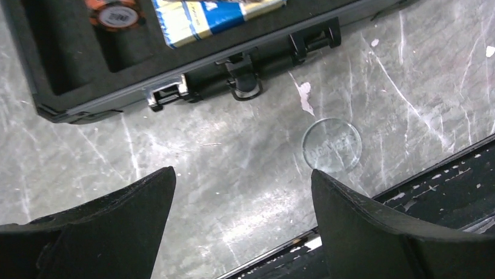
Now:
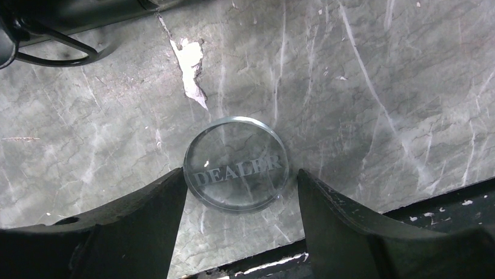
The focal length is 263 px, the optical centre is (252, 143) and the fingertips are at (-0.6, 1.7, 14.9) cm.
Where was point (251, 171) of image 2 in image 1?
[341, 148]
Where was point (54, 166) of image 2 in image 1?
[226, 159]
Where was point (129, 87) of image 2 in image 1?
[273, 108]
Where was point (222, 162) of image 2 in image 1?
[324, 144]
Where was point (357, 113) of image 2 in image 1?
[396, 108]
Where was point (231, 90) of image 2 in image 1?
[326, 103]
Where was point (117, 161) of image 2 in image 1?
[263, 152]
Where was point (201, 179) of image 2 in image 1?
[312, 155]
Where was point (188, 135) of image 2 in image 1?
[304, 131]
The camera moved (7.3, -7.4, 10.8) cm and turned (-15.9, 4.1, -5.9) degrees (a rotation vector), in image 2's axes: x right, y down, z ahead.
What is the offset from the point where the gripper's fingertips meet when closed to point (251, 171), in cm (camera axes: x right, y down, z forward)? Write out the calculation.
Same point in image 1: (341, 148)
Lens distortion: small
Corrected for the turn = (341, 148) rotated by (15.9, -4.1, 5.9) degrees = (325, 83)
Parallax in y = 83 − 171 = -88 px
Pixels from centre = 83 − 143 = -60 px
Depth = (focal length × move down − pixels from centre × move ahead) ÷ parallax = (263 × (-7.4) − (-60) × 10.8) ÷ (-88) = (-1946.2 − (-648)) ÷ (-88) = -1298.2 ÷ (-88) = 14.8 cm
Right of the camera = (x − centre x) × depth ÷ focal length = (251 − 252) × 14.8 ÷ 263 = -0.1 cm
Down from the camera = (y − centre y) × depth ÷ focal length = (171 − 143) × 14.8 ÷ 263 = 1.6 cm
From the fingertips = (right, down, depth) − fingertips = (-0.1, 1.6, 14.8) − (-0.6, 1.7, 14.9) = (0.5, -0.1, -0.1) cm
Between the fingers? yes
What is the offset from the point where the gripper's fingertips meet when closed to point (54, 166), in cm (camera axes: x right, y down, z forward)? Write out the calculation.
Same point in image 1: (226, 159)
Lens distortion: small
Corrected for the turn = (226, 159) rotated by (15.9, -4.1, 5.9) degrees = (208, 81)
Parallax in x = 208 − 54 = 154 px
Pixels from centre = 208 − 252 = -44 px
Depth = (focal length × move right − pixels from centre × move ahead) ÷ parallax = (263 × 7.3 − (-44) × 10.8) ÷ 154 = (1919.9 − (-475.2)) ÷ 154 = 2395.1 ÷ 154 = 15.6 cm
Right of the camera ≈ -11.9 cm
Down from the camera ≈ 1.4 cm
From the fingertips = (right, down, depth) − fingertips = (-11.9, 1.4, 15.6) − (-0.6, 1.7, 14.9) = (-11.3, -0.3, 0.7) cm
Between the fingers? no
